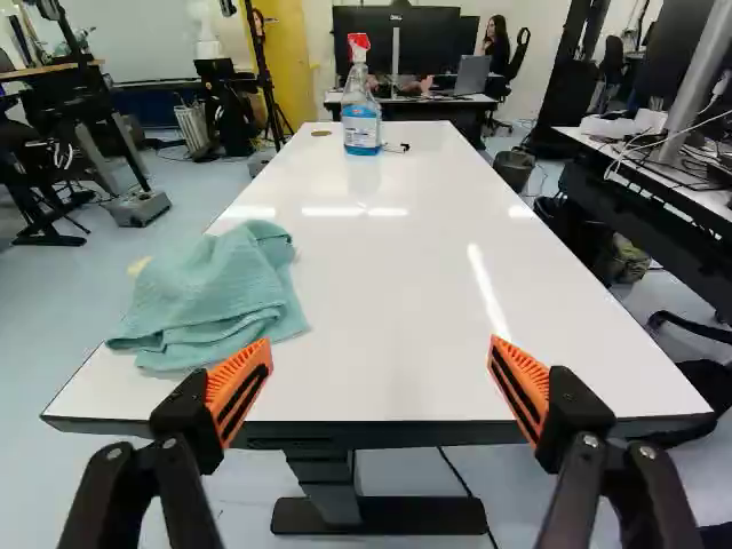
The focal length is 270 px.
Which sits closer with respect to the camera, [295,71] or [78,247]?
[78,247]

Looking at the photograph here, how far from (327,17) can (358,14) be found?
9.772 feet

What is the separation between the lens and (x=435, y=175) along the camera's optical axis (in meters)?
0.674

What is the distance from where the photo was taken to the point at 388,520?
2.385ft

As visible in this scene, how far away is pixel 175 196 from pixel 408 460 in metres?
2.844

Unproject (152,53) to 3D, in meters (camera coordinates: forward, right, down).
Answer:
(3.169, -2.707, -2.812)

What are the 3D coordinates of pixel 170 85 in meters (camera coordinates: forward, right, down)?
(3.386, -2.614, -2.550)

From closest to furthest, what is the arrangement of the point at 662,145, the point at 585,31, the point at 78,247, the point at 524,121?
the point at 662,145 → the point at 78,247 → the point at 585,31 → the point at 524,121

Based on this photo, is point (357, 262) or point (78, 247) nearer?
point (357, 262)

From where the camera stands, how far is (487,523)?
2.464ft

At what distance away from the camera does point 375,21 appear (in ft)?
5.051

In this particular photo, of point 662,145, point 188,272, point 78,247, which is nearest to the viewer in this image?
point 188,272

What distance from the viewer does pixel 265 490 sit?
80.8 cm

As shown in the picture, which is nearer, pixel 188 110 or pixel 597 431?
pixel 597 431

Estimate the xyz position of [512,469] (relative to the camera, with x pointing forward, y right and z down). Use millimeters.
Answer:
(848, 429, 578)

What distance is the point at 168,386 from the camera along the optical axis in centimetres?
22.7

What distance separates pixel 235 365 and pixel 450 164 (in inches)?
29.66

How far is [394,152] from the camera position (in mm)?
821

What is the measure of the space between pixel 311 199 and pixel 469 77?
6.678 feet

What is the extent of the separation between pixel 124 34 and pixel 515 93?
515.1 cm

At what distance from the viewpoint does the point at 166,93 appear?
11.943 ft

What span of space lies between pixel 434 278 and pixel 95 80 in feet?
8.055

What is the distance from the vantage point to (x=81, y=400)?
0.643ft
